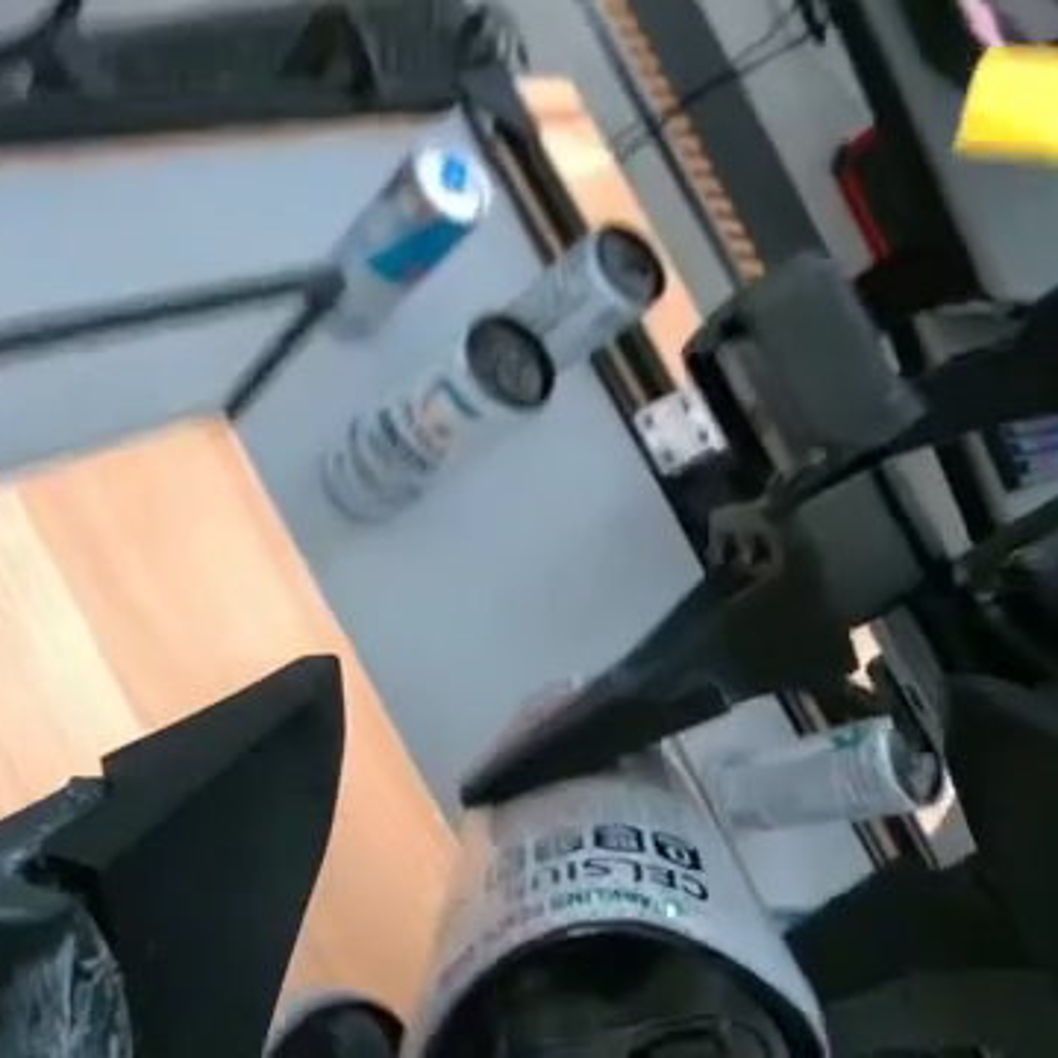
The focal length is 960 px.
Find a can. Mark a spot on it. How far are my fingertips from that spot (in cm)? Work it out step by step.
Where the fingertips would meet: pixel (639, 704), depth ≈ 11.0 cm
Can: pixel (430, 204), depth ≈ 50.9 cm
Forward = object depth − fingertip depth = 50.9 − 11.0 = 39.9 cm
Right of the fingertips ≈ -7.5 cm
Down from the fingertips ≈ -19.8 cm
Total distance = √(forward² + right² + down²) = √(39.9² + (-7.5)² + (-19.8)²) = 45.2 cm
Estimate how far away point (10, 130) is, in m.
0.496
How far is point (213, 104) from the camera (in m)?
0.584
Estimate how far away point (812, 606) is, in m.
0.156
